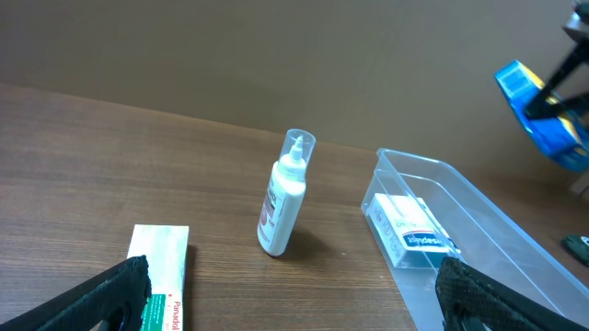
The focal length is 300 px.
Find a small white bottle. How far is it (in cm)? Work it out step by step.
Location: (287, 187)
Edge pixels: (268, 188), (303, 197)
Apparent size = sqrt((303 - 268)^2 + (197 - 188)^2) = 36 px
Physical size: about 3.7 cm
Depth = focal length * physical size / apparent size = 300 * 3.7 / 36 = 30.8 cm
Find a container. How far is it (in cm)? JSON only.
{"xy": [500, 251], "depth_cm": 35.4}
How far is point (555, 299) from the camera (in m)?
0.290
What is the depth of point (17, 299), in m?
0.224
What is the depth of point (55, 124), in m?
0.433
